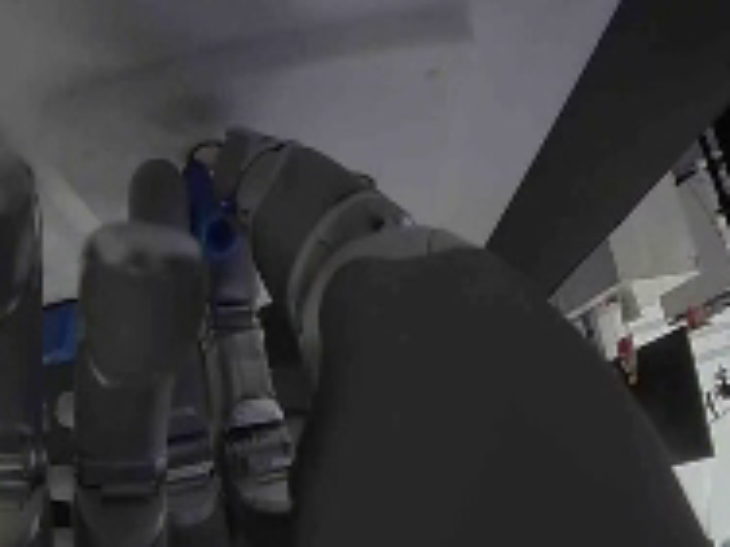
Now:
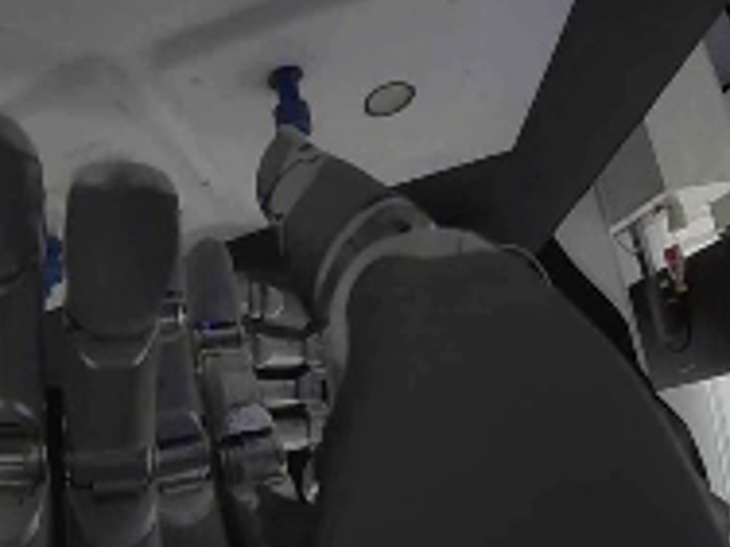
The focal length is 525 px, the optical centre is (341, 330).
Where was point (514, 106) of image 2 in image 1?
[489, 204]
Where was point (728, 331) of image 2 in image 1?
[678, 421]
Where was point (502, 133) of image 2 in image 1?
[474, 229]
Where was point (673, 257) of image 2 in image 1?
[625, 348]
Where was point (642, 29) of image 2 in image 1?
[639, 124]
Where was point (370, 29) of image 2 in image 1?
[320, 102]
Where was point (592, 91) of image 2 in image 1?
[573, 191]
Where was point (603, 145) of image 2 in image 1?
[576, 247]
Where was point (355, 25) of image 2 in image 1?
[300, 96]
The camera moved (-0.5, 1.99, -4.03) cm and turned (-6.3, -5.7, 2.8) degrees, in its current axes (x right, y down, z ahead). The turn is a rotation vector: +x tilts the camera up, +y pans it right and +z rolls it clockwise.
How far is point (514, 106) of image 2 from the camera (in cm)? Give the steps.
Same point in image 1: (489, 204)
Lens distortion: too large to triangulate
Depth by eye ≈ 24.8 cm
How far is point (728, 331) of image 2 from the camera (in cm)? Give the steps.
Same point in image 1: (678, 421)
Lens distortion: too large to triangulate
Depth by eye ≈ 138.5 cm
